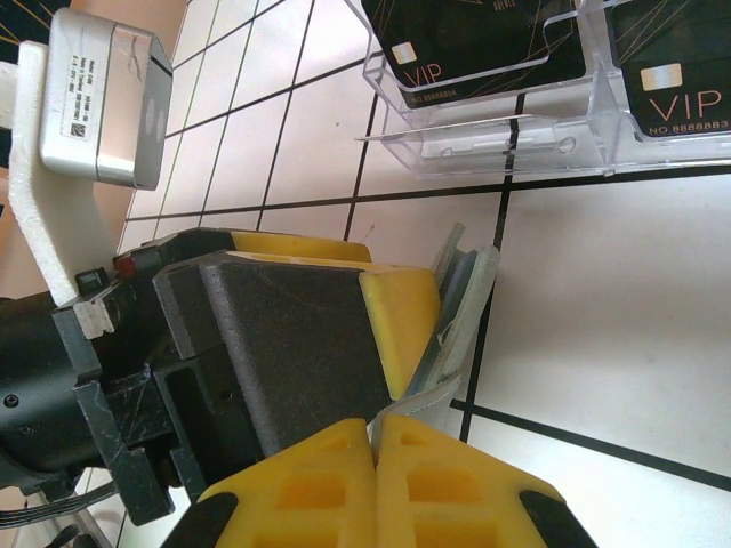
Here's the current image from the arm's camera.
The additional distance from the camera to the surface at column 584, row 375, beyond the surface at column 398, row 316, is 5.0cm.
Looking through the camera, the surface at column 650, row 191 is about 16.4cm away.
Of the two, the surface at column 239, row 256 and the surface at column 555, row 363, the farther is the surface at column 555, row 363.
Of the surface at column 86, row 265 and the surface at column 704, row 139, the one farther from the camera is the surface at column 704, row 139.
The real-world distance between the surface at column 239, row 256 and the surface at column 650, row 191 is approximately 14.8cm.
